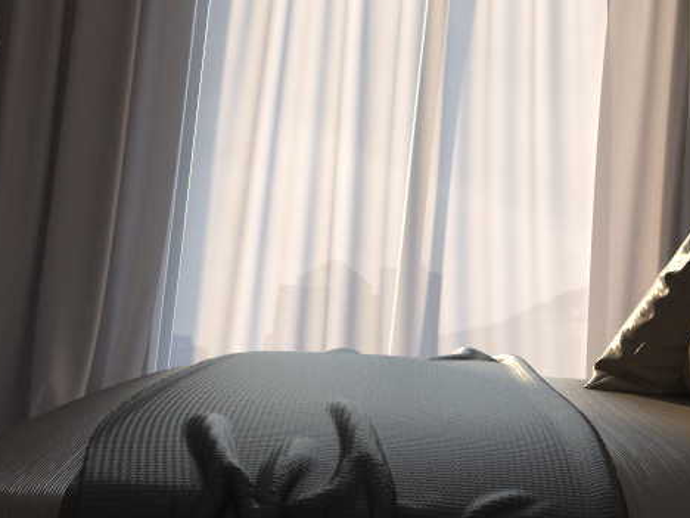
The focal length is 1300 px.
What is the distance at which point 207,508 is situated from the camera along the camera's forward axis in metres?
1.33

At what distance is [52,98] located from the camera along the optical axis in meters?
4.39

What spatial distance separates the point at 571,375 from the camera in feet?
15.4

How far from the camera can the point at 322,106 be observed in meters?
4.55

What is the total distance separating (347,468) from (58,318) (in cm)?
302

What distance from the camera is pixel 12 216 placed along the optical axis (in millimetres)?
4365

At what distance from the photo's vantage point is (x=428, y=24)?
459cm

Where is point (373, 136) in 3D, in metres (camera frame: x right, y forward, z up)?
(0.10, 4.55, 0.42)

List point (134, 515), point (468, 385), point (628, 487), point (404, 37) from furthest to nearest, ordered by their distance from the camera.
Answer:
point (404, 37) > point (468, 385) > point (628, 487) > point (134, 515)

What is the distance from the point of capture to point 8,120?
435 centimetres

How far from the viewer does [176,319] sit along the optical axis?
14.9 ft

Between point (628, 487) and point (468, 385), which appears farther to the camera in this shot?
point (468, 385)

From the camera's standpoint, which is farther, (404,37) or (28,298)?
(404,37)

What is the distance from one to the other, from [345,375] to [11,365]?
93.8 inches

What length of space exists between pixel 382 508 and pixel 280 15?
3454mm

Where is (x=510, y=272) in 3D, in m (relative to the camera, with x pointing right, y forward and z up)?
(0.59, 4.66, -0.05)

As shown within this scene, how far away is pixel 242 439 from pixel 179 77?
307 centimetres

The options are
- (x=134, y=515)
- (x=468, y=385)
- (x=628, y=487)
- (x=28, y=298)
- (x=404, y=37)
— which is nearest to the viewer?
(x=134, y=515)

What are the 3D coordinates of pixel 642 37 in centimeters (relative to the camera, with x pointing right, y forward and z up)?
(109, 469, 82)

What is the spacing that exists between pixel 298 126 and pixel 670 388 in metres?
2.35

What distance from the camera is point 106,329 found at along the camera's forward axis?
4.47 m

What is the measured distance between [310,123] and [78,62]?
76 centimetres

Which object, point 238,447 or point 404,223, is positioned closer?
point 238,447
